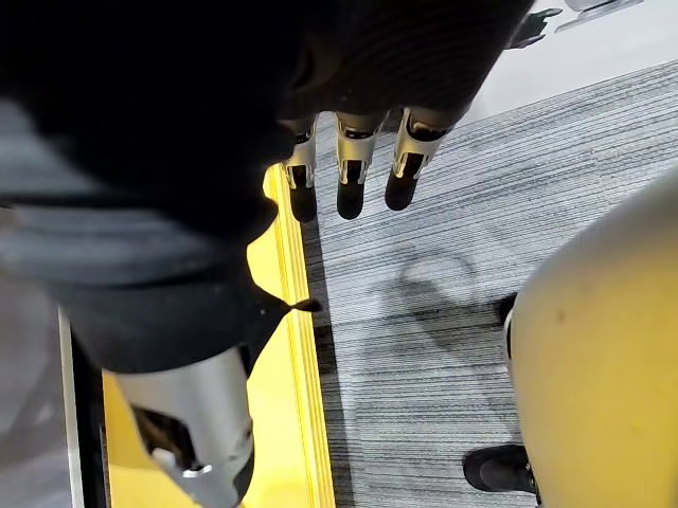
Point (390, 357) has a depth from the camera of 59.7 cm.
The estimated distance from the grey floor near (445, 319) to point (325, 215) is 32.0 cm.
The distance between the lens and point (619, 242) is 13.4 cm.
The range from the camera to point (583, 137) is 49.8 cm.
